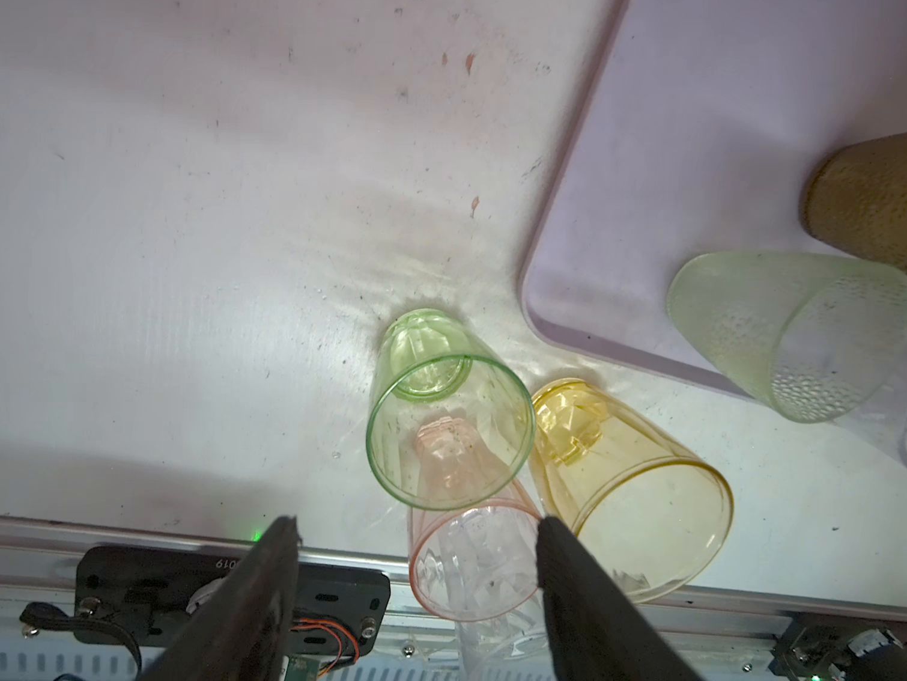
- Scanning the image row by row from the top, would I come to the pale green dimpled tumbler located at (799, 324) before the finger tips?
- yes
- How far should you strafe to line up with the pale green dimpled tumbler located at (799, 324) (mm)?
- right 164 millimeters
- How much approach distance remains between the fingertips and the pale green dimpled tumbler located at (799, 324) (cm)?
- approximately 8.9 centimeters
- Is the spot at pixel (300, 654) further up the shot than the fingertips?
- no
